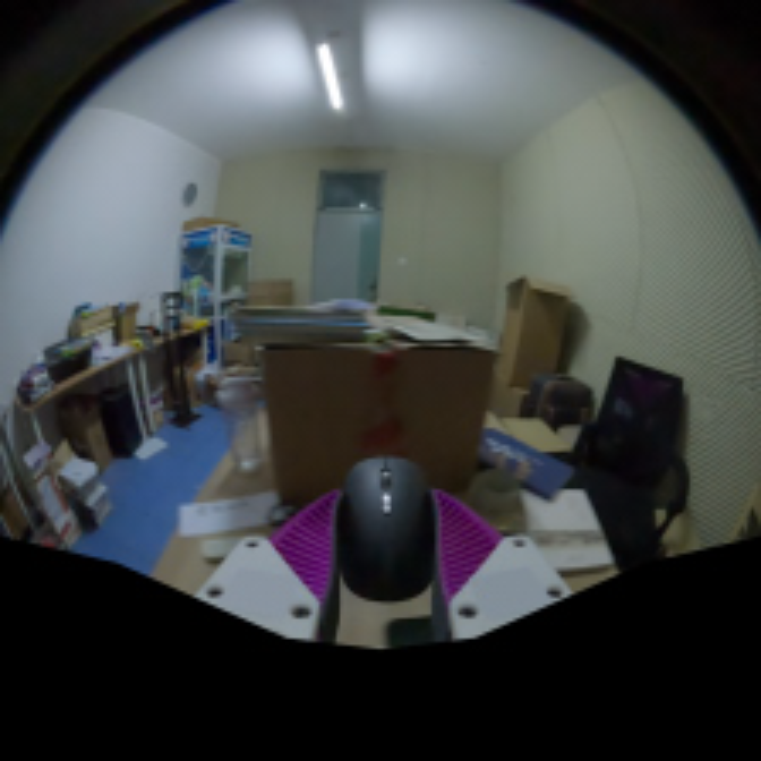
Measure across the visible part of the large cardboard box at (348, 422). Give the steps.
Real span ≈ 37.6 cm
Endpoints: (269, 427), (480, 414)
Span in pixels = √((480 - 269)² + (427 - 414)²) = 211 px
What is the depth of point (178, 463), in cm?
162.6
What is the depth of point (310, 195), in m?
3.227
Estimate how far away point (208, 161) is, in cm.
263.3
